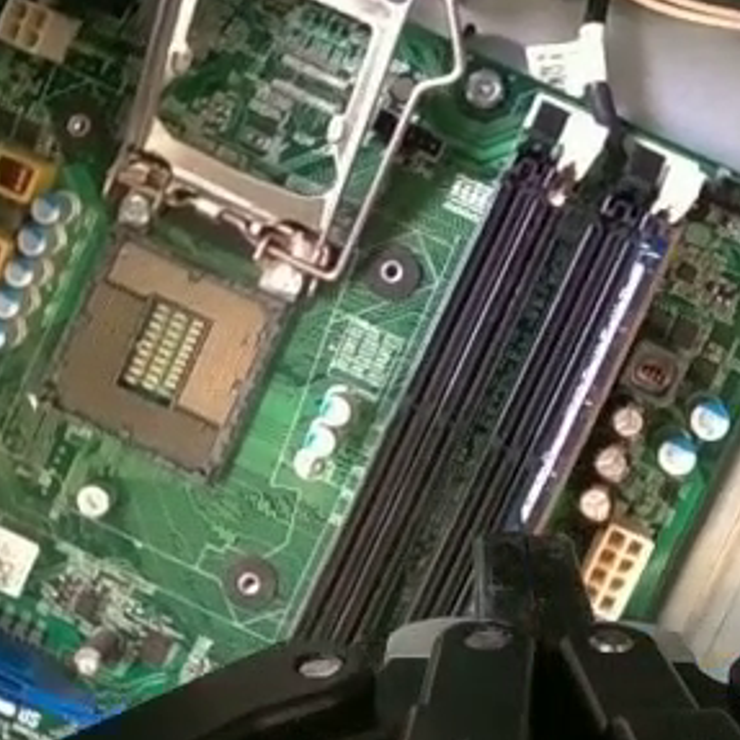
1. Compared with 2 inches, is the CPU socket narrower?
Yes
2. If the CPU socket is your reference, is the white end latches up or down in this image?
Up
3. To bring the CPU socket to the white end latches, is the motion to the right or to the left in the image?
Right
